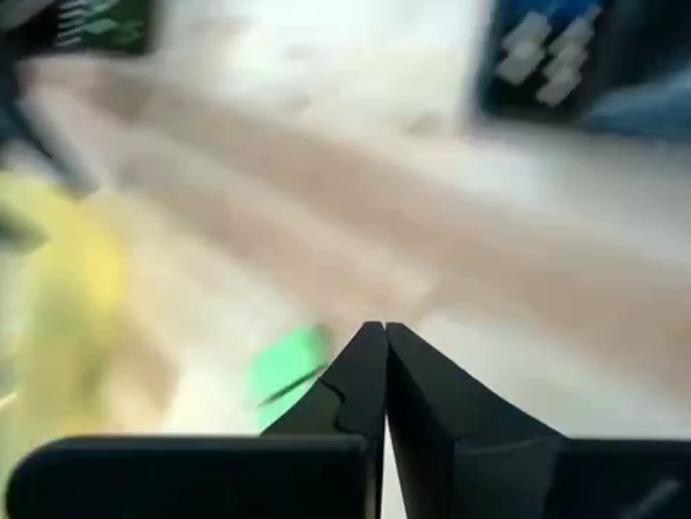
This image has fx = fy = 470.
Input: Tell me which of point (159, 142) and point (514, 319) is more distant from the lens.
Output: point (159, 142)
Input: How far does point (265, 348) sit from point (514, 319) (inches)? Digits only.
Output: 5.3
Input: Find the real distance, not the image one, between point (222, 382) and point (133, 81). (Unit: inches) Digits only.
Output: 8.8
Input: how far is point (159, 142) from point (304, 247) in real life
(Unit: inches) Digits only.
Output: 6.0
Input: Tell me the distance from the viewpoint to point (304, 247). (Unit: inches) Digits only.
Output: 9.2
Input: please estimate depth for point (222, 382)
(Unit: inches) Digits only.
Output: 10.7
